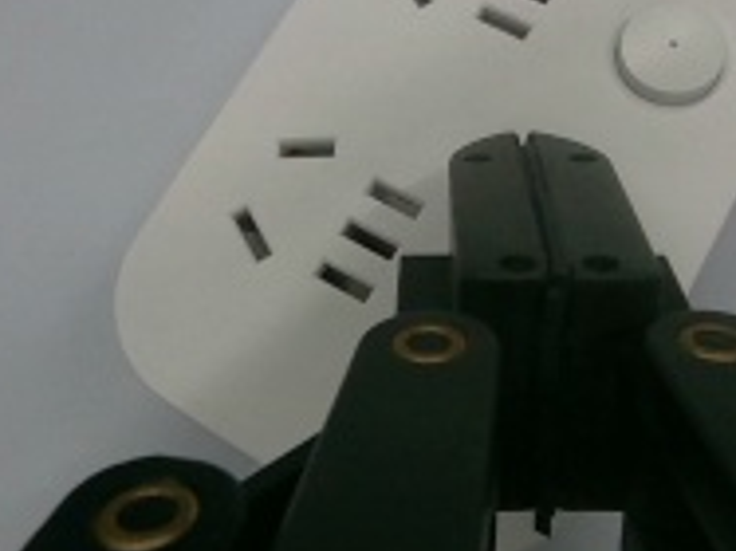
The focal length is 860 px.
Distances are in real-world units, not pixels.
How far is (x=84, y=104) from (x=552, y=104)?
0.299ft

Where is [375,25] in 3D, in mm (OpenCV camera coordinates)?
(1, -35, 120)

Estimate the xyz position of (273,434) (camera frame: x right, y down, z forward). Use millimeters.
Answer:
(-11, 20, 108)

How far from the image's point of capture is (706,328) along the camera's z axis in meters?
0.077

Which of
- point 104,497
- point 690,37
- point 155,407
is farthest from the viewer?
point 155,407

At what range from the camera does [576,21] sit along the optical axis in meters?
0.115

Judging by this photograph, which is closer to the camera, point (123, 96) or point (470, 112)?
point (470, 112)

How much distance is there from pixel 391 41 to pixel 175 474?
2.82 inches

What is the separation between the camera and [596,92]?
11.2 cm

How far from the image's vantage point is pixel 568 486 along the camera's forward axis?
8.7cm

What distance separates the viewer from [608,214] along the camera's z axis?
0.288ft

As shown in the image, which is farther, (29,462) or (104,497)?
(29,462)

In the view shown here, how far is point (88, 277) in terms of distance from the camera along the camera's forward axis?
15.3 cm

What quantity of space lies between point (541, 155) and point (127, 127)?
8.5 centimetres

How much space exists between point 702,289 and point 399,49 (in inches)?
2.44

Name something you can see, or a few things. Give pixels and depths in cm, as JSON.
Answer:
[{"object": "round button", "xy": [671, 57], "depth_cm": 10.9}]

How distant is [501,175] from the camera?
95 millimetres

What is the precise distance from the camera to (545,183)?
93 mm
